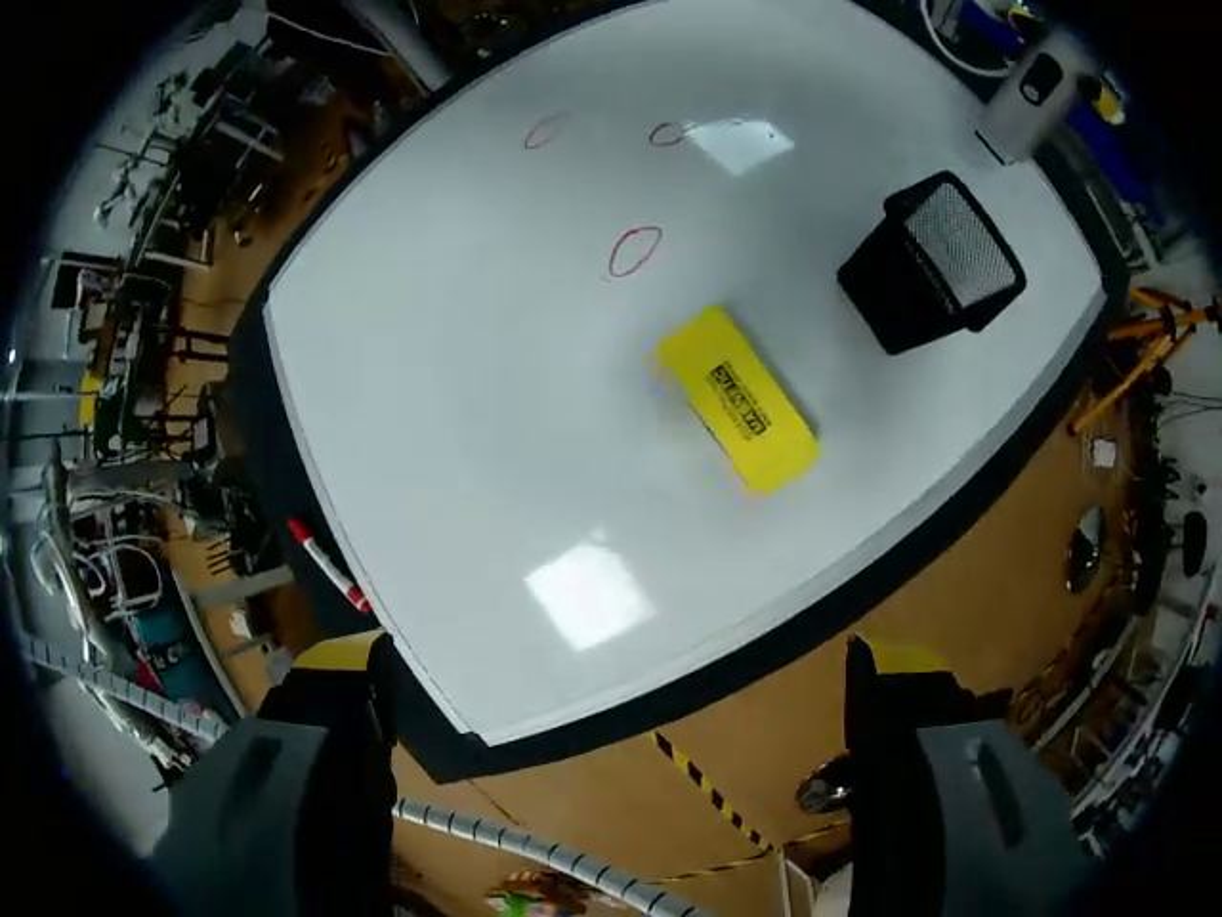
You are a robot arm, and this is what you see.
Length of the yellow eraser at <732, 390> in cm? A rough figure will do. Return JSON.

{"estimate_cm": 11}

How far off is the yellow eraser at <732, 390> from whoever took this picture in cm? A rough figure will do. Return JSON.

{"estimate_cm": 22}

